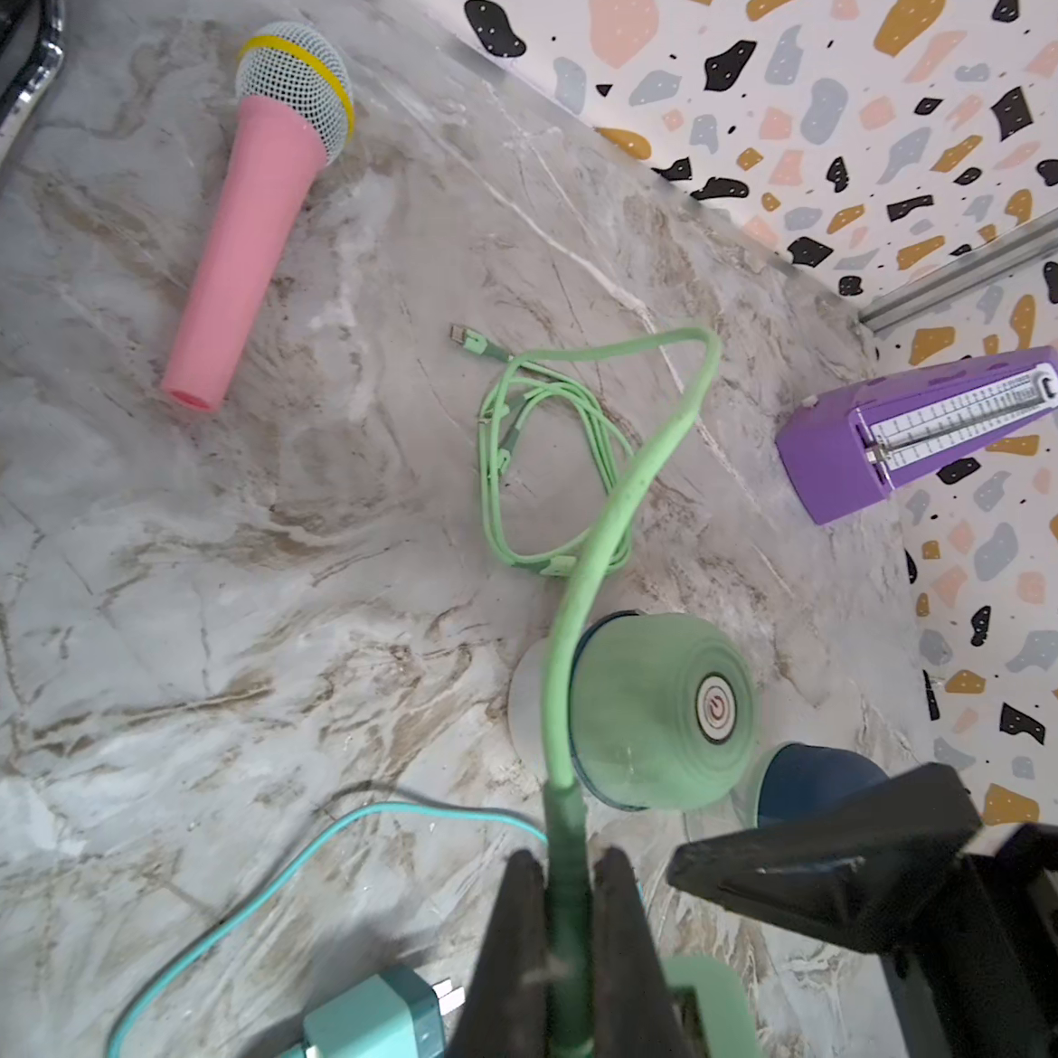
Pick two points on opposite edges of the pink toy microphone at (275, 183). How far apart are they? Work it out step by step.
Real size ≈ 15.8 cm
Edges: (226, 395), (312, 26)
Size in pixels = √((312 - 226)² + (395 - 26)²) = 379 px
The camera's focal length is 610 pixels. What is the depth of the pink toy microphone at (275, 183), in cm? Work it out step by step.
Distance = focal length × real size / size in pixels = 610 × 15.8 / 379 = 25.4 cm
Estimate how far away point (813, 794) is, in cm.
33.9
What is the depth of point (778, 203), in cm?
58.7
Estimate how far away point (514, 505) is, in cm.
35.9
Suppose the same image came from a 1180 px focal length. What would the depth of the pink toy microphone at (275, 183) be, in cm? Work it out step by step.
Distance = focal length × real size / size in pixels = 1180 × 15.8 / 379 = 49.2 cm
